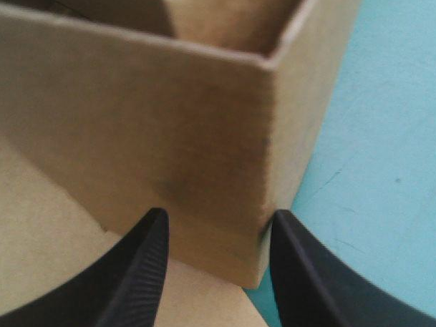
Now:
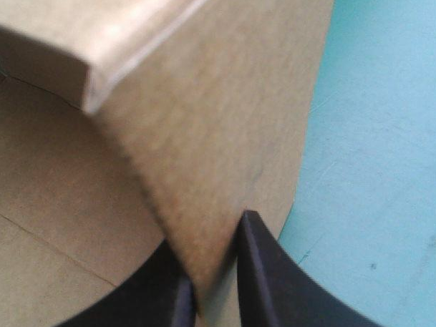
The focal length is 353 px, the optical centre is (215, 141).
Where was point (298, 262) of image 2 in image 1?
[331, 179]
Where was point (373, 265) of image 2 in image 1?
[397, 179]
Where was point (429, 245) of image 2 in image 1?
out of view
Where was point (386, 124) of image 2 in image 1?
[411, 59]
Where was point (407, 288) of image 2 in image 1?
[427, 198]
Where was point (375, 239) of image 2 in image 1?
[399, 159]
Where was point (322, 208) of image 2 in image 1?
[352, 134]
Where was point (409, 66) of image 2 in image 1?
[433, 5]
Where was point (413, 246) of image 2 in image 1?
[433, 164]
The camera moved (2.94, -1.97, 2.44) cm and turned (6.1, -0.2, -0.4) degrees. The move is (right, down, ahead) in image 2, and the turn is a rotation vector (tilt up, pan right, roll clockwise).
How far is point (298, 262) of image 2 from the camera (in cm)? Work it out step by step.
Same point in image 1: (331, 179)
Lens distortion: small
Without the rotation = (331, 179) rotated by (-6.1, 0.2, 0.4) degrees = (334, 219)
Disparity in y = 219 - 262 = -43 px
Pixels from centre = 219 - 141 = 78 px
Depth = (focal length × move down - pixels from centre × move ahead) / disparity = (353 × (-1.97) - 78 × 2.44) / (-43) = (-695.41 - 190.32) / (-43) = -885.73 / (-43) = 20.6 cm
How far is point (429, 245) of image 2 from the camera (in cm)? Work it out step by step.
Same point in image 1: out of view, so can't triangulate
Estimated depth ≈ 20.4 cm
